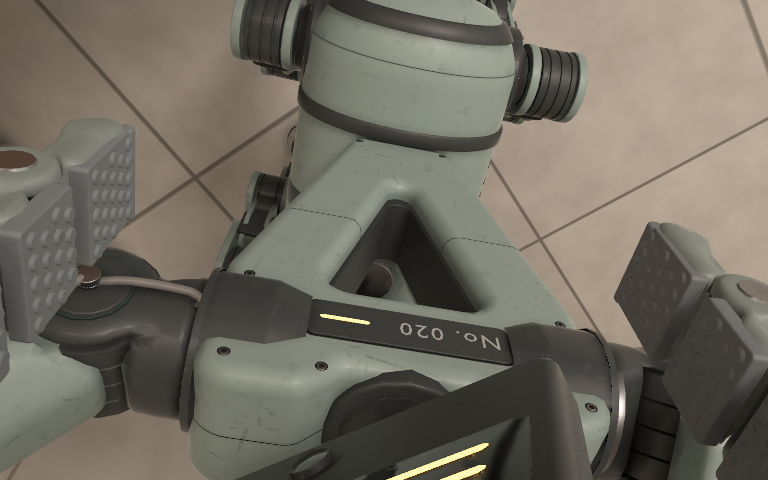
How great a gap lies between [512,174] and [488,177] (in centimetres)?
5.6

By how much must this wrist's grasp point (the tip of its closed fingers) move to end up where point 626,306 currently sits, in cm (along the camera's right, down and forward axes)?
(5.6, 2.1, 0.4)

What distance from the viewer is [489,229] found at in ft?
2.01

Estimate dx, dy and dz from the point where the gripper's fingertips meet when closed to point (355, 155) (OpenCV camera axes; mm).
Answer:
(-33, -86, 551)

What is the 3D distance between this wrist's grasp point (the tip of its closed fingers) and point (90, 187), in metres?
0.06

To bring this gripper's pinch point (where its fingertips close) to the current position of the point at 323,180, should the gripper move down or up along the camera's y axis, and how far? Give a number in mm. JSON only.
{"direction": "up", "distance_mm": 53}

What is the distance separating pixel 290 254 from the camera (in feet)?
1.67

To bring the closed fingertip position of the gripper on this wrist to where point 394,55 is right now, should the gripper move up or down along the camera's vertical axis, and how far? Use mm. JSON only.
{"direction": "up", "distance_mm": 198}

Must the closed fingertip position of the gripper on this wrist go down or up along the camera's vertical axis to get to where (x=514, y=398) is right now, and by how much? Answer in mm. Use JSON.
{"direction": "down", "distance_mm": 75}

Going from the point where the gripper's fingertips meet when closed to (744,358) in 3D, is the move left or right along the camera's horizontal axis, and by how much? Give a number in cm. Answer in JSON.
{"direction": "right", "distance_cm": 6.0}

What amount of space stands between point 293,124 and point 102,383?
1089 mm

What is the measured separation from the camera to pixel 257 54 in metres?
0.80

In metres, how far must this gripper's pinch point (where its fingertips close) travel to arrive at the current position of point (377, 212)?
0.49

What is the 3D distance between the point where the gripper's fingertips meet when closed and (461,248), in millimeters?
430

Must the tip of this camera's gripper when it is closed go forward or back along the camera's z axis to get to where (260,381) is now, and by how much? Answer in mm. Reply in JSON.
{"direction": "forward", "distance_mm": 241}

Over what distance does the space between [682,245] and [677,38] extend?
1397mm

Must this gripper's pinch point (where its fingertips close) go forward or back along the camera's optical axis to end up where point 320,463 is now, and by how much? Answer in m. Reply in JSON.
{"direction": "forward", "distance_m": 0.164}

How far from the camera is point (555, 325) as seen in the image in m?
0.50

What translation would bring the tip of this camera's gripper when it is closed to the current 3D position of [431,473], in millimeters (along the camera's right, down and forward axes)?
(16, 95, 98)

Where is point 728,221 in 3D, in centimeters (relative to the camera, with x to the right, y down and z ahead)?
(84.0, -4.5, 157.1)
